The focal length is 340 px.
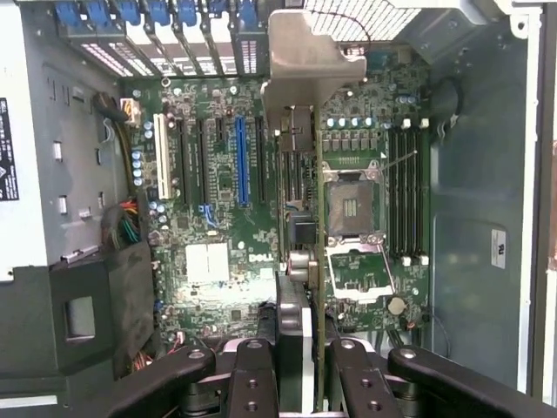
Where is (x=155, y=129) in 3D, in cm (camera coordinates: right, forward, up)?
(-12.4, 34.5, 8.5)

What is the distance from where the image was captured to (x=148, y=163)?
36.0cm

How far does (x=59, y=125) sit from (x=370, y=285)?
1.087 feet

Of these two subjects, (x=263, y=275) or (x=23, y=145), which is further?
(x=263, y=275)

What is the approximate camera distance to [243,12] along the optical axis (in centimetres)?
23.9

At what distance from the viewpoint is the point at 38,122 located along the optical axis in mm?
220

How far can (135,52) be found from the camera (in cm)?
28.2

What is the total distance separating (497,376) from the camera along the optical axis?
27.2 cm

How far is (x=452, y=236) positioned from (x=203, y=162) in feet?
0.876

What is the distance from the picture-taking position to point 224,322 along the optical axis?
1.250ft

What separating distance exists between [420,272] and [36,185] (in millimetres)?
370

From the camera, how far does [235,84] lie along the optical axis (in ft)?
1.178

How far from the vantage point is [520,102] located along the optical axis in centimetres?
23.3

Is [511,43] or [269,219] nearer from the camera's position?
[511,43]

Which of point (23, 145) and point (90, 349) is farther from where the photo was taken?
point (90, 349)

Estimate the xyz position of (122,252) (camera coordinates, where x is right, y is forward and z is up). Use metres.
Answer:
(-0.130, 0.286, -0.033)

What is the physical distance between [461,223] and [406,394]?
0.897ft

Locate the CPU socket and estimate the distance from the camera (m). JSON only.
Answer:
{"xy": [352, 205], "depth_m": 0.375}
